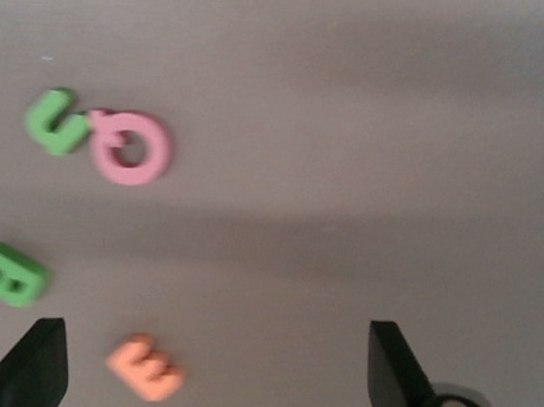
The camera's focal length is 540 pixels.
### If the image gets a direction arrow showing which way the orange letter at (x=144, y=367) must move to reach the gripper, does it point left or right?
right

### If x were measured leftward from the right edge, which of the orange letter at (x=144, y=367) and the image centre would have the higher x, the centre or the object?
the object

### Where would the pink letter at (x=132, y=147) land, bottom or top, once the image is given a quarter-turn counterclockwise?
bottom

